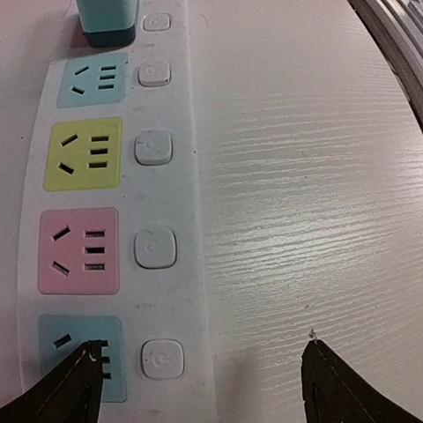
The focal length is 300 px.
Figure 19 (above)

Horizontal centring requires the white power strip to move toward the right.
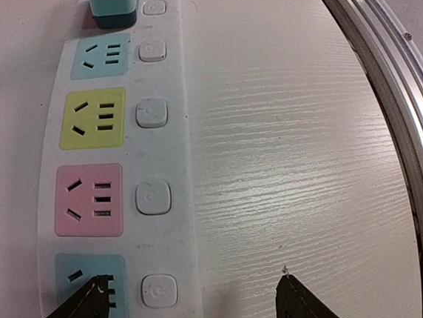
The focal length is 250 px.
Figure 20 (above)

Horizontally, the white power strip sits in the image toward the left.
